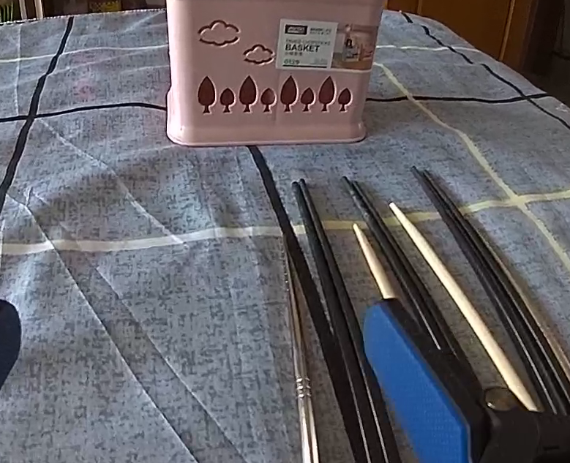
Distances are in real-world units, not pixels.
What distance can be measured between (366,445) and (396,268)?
0.319 ft

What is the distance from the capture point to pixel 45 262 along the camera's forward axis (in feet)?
0.65

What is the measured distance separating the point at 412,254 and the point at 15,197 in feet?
0.75

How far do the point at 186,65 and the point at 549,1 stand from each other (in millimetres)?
3342

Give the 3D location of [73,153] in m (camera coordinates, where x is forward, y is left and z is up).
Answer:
(0.272, 0.139, 0.050)

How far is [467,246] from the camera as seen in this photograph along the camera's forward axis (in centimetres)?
24.7

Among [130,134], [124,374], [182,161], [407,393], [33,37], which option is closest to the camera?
[407,393]

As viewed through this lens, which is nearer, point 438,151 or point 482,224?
point 482,224

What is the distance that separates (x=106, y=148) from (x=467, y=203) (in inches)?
9.54

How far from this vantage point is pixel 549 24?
8.650 ft

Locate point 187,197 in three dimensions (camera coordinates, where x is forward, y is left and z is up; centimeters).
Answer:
(25.1, 5.5, 1.9)

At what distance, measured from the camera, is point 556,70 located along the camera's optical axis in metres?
2.91

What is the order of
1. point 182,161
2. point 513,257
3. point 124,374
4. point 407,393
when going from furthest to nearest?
point 182,161, point 513,257, point 124,374, point 407,393

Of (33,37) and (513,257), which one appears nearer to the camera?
(513,257)

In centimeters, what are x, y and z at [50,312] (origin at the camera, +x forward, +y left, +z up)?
(17.8, 10.1, -3.9)

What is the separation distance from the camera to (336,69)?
0.951 feet

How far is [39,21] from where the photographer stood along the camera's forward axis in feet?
1.63

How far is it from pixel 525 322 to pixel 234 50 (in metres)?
0.23

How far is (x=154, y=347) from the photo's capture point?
6.96 inches

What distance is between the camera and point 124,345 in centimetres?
17.4

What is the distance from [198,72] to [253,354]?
181mm

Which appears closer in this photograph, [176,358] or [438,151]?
[176,358]

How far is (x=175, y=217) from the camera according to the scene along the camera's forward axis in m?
0.24
